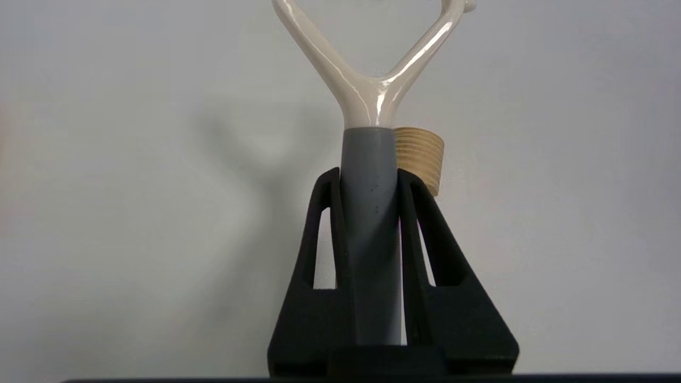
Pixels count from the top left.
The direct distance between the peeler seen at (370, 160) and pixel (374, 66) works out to thirteen centimetres.
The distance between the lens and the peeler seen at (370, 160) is eleven centimetres.
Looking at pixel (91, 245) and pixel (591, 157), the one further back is pixel (591, 157).
